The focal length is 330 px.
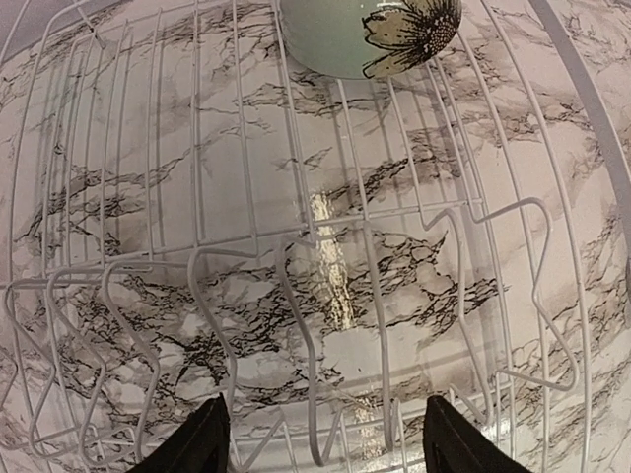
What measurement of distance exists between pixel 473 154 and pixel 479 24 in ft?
0.459

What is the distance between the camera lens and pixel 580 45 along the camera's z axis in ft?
0.784

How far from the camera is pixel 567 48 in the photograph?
9.7 cm

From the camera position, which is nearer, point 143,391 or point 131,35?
point 143,391

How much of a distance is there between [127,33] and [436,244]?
0.300 metres

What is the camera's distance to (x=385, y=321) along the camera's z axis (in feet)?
0.623

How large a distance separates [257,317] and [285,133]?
115 mm

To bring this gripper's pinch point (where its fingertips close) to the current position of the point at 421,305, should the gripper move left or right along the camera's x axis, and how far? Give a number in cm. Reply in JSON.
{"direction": "right", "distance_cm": 5.9}

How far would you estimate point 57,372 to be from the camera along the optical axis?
0.570 feet

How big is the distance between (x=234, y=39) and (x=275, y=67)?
0.148 feet

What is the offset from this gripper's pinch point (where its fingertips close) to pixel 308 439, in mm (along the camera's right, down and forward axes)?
(-9, 66, 85)

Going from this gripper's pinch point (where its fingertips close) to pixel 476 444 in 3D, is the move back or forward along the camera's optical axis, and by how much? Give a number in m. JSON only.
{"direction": "back", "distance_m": 0.031}

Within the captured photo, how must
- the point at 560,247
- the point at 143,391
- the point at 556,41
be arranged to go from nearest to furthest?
the point at 556,41 < the point at 143,391 < the point at 560,247

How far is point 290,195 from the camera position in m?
0.198

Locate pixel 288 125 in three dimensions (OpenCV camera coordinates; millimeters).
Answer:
(-22, -76, 205)

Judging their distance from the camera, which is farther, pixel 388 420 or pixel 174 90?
pixel 174 90

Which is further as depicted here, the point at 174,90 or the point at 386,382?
the point at 174,90

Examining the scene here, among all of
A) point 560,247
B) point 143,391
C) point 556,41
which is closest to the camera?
point 556,41

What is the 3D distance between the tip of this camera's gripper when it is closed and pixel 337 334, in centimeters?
9.5

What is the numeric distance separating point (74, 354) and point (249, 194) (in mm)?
166

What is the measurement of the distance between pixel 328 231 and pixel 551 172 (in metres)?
0.180

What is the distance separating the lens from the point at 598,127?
95 millimetres

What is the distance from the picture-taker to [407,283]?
19.4 centimetres

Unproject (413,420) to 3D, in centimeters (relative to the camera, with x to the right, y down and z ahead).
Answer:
(5.7, 11.0, 18.1)

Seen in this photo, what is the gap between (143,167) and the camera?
0.647 ft

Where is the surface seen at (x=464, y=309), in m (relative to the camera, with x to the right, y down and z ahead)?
(0.090, 0.042, 0.193)

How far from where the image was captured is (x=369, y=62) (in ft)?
0.531
